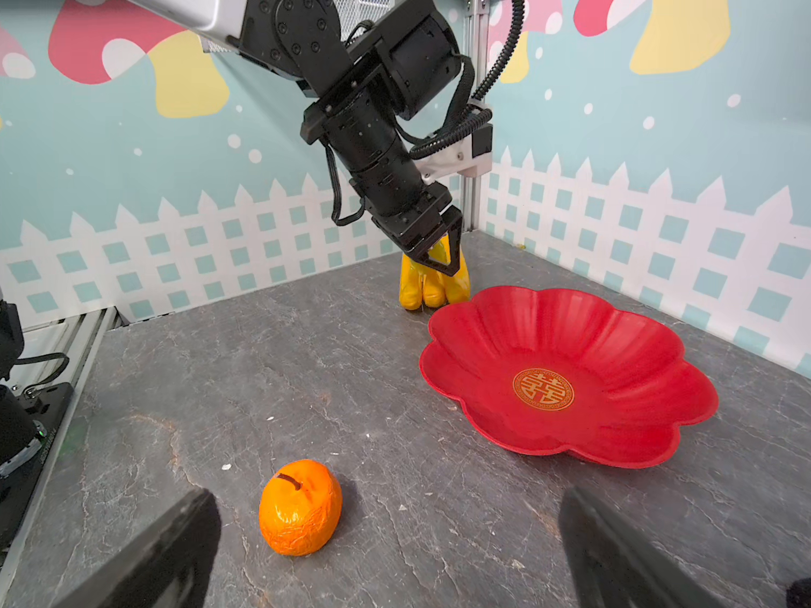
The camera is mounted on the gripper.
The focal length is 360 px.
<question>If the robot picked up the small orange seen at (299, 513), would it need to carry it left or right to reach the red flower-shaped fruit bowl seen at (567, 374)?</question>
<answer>Right</answer>
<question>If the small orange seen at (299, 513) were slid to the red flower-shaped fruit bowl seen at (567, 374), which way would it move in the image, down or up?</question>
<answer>Up</answer>
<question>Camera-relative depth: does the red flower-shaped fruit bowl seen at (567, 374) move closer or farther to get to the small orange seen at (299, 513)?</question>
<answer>Closer</answer>
